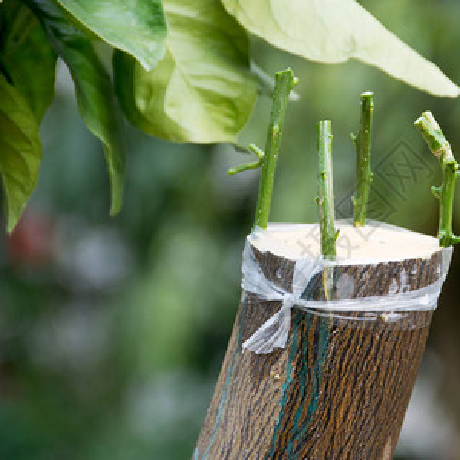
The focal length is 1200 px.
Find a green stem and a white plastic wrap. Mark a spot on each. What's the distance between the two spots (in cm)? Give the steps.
Green stem: at (273, 144), depth ≈ 60.9 cm
White plastic wrap: at (331, 307), depth ≈ 59.5 cm
Gap across the image ≈ 8.7 cm
Depth gap = 60.9 - 59.5 = 1.4 cm
Distance = √(gap across the image² + depth gap²) = √(8.7² + 1.4²) = 8.8 cm
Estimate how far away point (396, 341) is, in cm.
61.0
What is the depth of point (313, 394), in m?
0.601
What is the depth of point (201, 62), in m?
0.652
